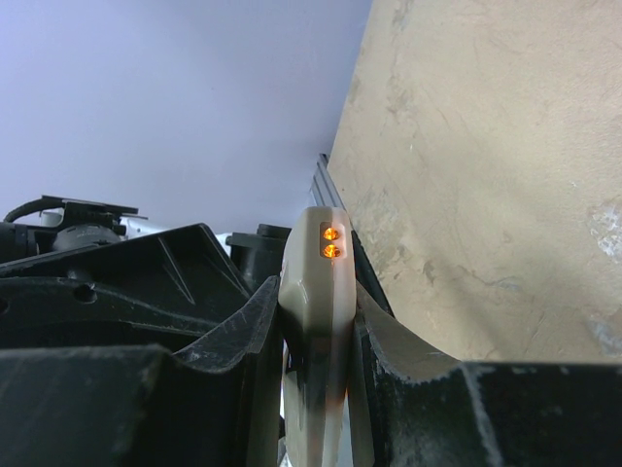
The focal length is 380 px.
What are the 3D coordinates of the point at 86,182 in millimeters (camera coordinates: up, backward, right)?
(103, -681, -419)

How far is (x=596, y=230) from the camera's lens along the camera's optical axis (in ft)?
0.62

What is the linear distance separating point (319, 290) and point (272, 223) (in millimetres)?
707

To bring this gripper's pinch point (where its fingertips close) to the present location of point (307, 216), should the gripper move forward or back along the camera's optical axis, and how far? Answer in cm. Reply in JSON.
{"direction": "back", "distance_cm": 2.7}

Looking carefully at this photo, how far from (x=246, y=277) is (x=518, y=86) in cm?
32.4

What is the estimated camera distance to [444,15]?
359mm

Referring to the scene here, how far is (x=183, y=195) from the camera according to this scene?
28.66 inches

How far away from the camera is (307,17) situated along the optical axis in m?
0.58

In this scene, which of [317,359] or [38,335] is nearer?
[317,359]

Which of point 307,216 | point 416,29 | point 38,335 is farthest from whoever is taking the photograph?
point 416,29

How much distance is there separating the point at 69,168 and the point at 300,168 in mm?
408

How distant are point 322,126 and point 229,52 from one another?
0.642 ft

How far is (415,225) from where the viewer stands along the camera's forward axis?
367mm

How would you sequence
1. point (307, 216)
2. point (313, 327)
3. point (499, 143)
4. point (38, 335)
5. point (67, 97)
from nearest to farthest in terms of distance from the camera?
1. point (313, 327)
2. point (307, 216)
3. point (38, 335)
4. point (499, 143)
5. point (67, 97)

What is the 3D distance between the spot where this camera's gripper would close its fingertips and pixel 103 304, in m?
0.09

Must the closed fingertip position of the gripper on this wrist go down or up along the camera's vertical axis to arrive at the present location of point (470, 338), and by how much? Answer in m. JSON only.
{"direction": "down", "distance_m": 0.052}

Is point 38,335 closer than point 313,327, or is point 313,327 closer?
point 313,327

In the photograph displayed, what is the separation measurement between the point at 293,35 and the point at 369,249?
0.37 meters

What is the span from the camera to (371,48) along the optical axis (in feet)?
1.79

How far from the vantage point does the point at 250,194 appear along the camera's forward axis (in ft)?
2.46

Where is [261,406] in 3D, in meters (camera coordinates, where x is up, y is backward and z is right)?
(-0.036, -0.083, -0.012)

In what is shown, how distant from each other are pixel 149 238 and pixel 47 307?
2.02 inches

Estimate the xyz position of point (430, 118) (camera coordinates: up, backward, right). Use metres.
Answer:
(0.116, -0.364, 0.106)

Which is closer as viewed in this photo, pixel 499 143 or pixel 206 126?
pixel 499 143

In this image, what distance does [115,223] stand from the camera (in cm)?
33.5

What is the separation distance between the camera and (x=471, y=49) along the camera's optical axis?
310mm

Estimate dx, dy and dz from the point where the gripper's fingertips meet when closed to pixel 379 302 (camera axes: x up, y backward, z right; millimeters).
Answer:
(-50, -264, 67)
